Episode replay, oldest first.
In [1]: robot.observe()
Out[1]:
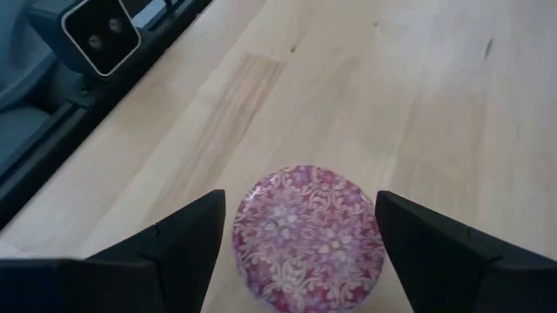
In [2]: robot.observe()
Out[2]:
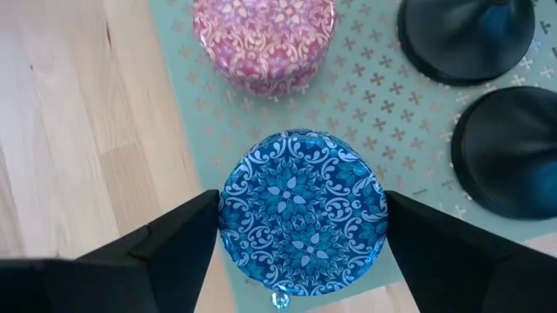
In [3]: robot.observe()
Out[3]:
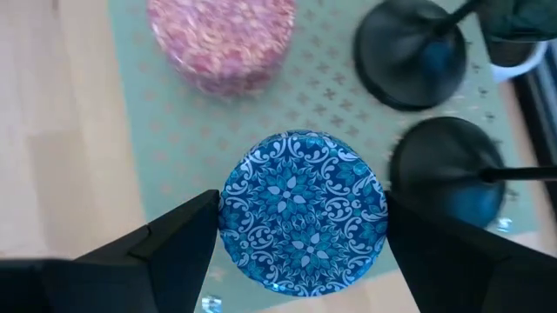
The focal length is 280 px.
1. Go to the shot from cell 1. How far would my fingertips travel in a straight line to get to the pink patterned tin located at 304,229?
0.4 inches
